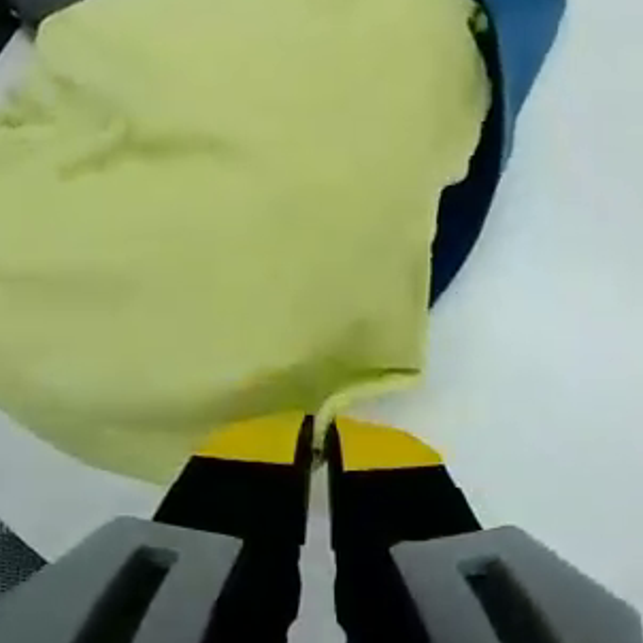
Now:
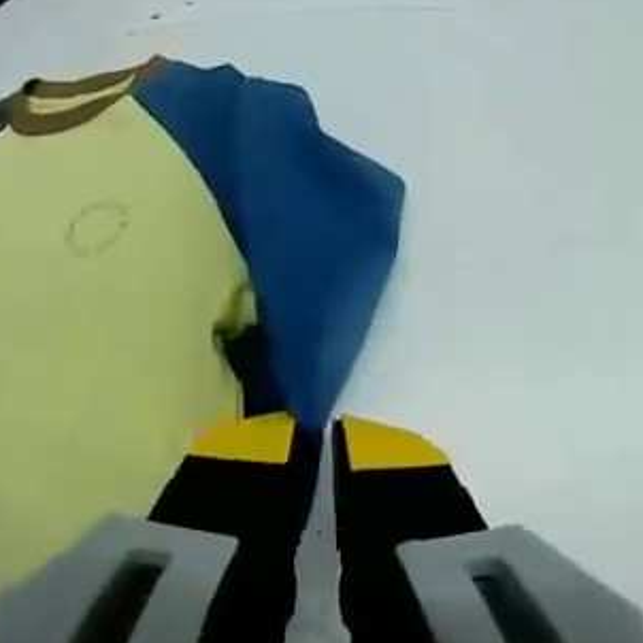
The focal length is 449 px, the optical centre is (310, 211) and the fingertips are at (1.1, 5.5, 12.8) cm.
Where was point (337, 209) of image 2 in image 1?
out of view
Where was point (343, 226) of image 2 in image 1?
[540, 13]
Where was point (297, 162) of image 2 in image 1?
out of view
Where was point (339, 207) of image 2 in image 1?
out of view
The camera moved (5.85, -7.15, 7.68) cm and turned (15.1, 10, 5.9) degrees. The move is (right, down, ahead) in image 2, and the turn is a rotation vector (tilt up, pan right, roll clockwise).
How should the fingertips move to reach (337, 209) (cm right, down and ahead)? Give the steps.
In image 1: out of view, so can't triangulate
Estimated depth ~ 16.0 cm
Right of the camera = (x - centre x) * depth / focal length = (337 - 310) * 16.0 / 449 = 1.0 cm
Down from the camera = (y - centre y) * depth / focal length = (209 - 211) * 16.0 / 449 = -0.1 cm
From the fingertips = (right, down, depth) - fingertips = (1.0, -0.1, 16.0) - (1.1, 5.5, 12.8) = (-0.1, -5.6, 3.2) cm
Is that point where the fingertips would close? no
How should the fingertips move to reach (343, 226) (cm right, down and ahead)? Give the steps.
In image 1: (540, 13)
Lens distortion: too large to triangulate
Estimated depth ~ 15.6 cm
Right of the camera = (x - centre x) * depth / focal length = (343 - 310) * 15.6 / 449 = 1.1 cm
Down from the camera = (y - centre y) * depth / focal length = (226 - 211) * 15.6 / 449 = 0.5 cm
From the fingertips = (right, down, depth) - fingertips = (1.1, 0.5, 15.6) - (1.1, 5.5, 12.8) = (0.0, -5.0, 2.8) cm
Is that point where the fingertips would close? no
